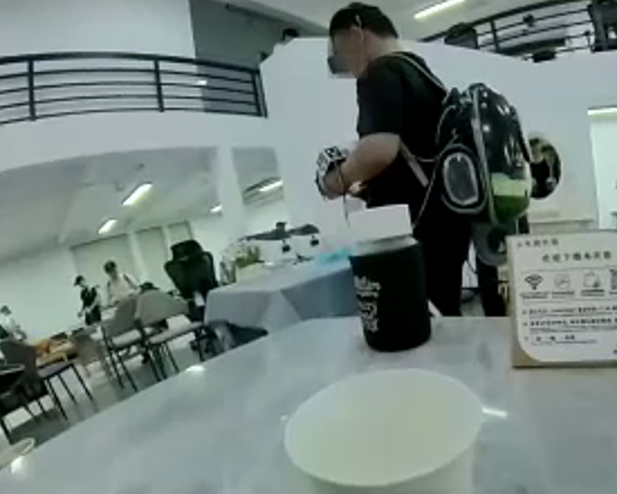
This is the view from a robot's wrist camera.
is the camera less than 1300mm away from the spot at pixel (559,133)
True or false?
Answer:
False.
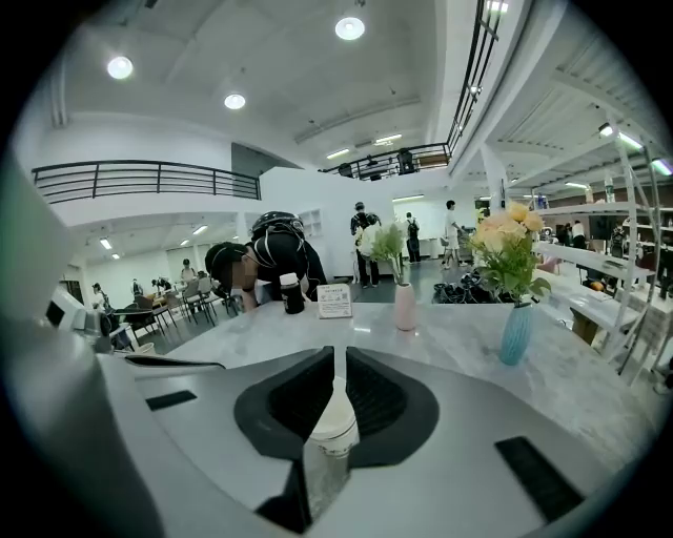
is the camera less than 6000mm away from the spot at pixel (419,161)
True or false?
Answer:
True.
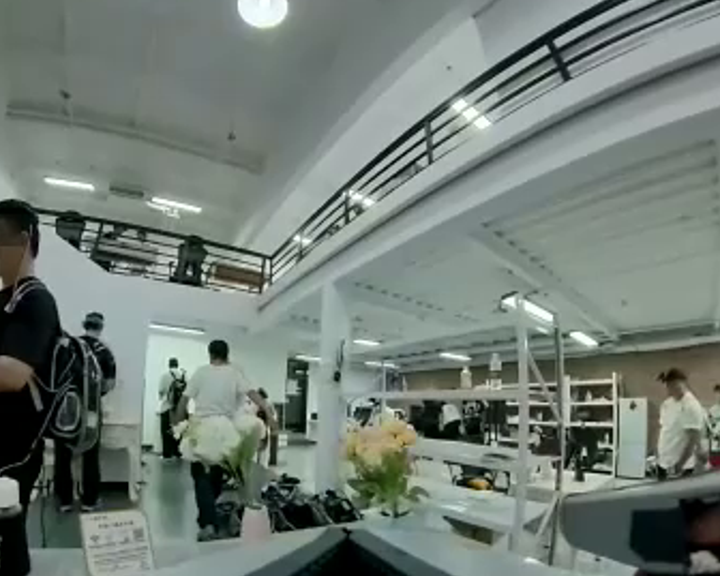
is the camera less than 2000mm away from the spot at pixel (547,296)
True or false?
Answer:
False.
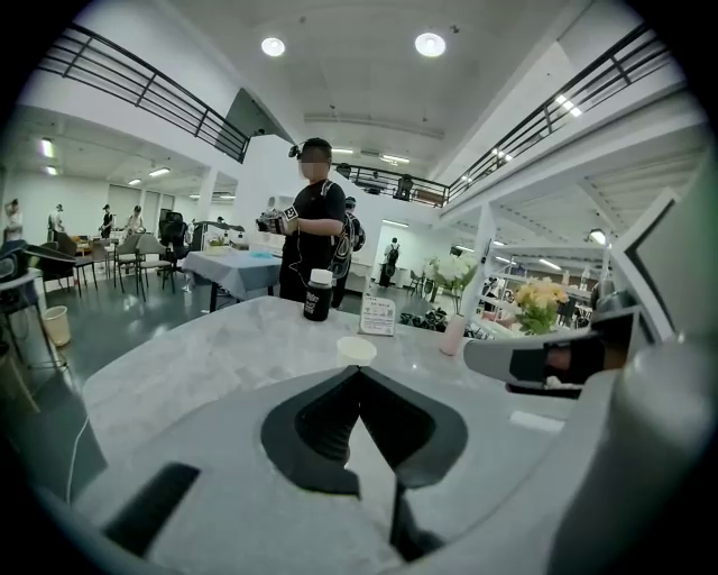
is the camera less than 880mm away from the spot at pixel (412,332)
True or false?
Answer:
True.
